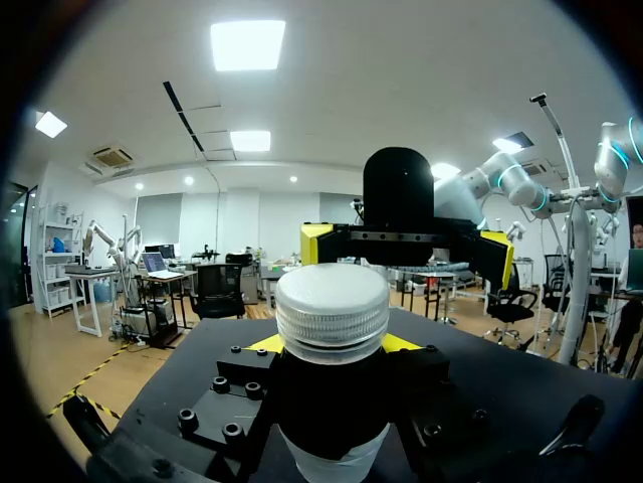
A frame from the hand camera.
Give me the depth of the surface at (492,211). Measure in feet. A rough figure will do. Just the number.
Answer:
15
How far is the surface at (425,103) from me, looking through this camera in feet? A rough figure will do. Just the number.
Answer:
5
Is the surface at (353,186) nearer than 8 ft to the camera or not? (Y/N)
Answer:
N
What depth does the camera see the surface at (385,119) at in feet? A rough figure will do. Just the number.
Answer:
7
